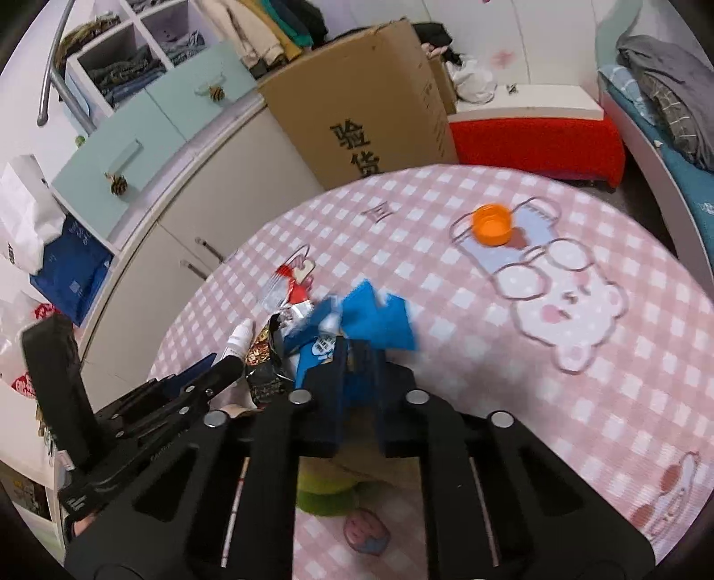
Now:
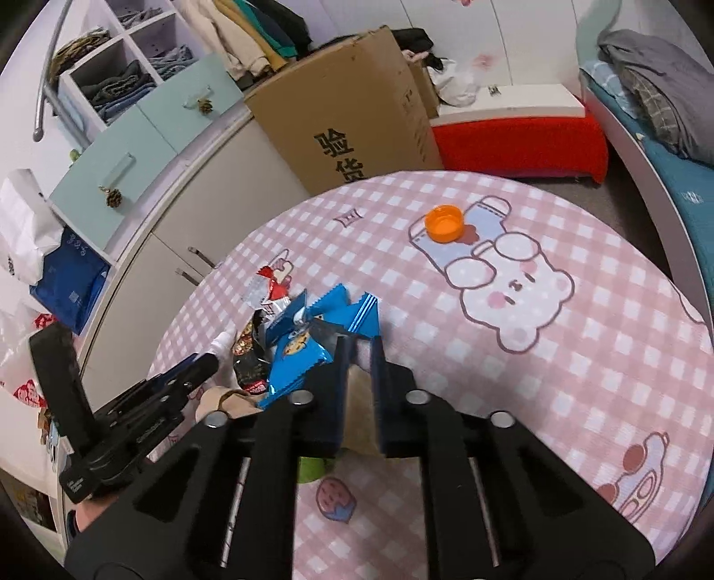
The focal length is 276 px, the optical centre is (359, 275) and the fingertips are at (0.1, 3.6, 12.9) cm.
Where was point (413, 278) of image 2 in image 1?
[459, 285]
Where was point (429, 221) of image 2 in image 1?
[475, 220]
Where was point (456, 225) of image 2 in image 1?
[503, 227]
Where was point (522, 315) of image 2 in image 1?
[577, 331]
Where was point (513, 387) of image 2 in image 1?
[567, 411]
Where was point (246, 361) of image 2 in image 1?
[262, 373]
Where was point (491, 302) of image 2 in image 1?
[545, 316]
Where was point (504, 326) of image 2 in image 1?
[560, 344]
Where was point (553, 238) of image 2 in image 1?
[604, 247]
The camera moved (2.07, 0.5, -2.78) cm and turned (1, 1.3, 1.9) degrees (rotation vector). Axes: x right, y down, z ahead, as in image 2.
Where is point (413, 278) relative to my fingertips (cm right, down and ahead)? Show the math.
Match in image 1: (459, 285)
Lens distortion: too large to triangulate
Estimated depth ≈ 19.6 cm
Right of the camera = (x − centre x) × depth ÷ focal length = (413 − 359) × 19.6 ÷ 276 = 3.8 cm
Down from the camera = (y − centre y) × depth ÷ focal length = (278 − 275) × 19.6 ÷ 276 = 0.2 cm
Offset = (right, down, depth) − fingertips = (3.8, 0.2, 19.6) − (0.1, 3.6, 12.9) = (3.7, -3.4, 6.7) cm
Between the fingers? no
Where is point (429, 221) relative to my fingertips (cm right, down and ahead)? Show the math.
Match in image 1: (475, 220)
Lens distortion: too large to triangulate
Estimated depth ≈ 20.5 cm
Right of the camera ≈ 5.4 cm
Down from the camera ≈ -4.1 cm
Offset = (right, down, depth) − fingertips = (5.4, -4.1, 20.5) − (0.1, 3.6, 12.9) = (5.3, -7.7, 7.6) cm
Between the fingers? no
